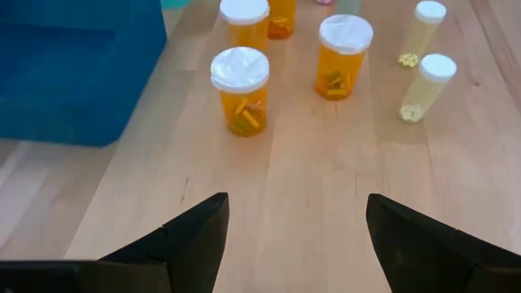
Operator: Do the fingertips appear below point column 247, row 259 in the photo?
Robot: No.
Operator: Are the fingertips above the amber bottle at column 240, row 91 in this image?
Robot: No.
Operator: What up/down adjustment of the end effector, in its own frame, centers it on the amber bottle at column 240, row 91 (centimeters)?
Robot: Up by 3.2 centimeters.
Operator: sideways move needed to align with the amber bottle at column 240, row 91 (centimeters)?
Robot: Left by 3.4 centimeters.
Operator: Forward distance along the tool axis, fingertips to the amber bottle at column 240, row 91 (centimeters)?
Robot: 12.1 centimeters.
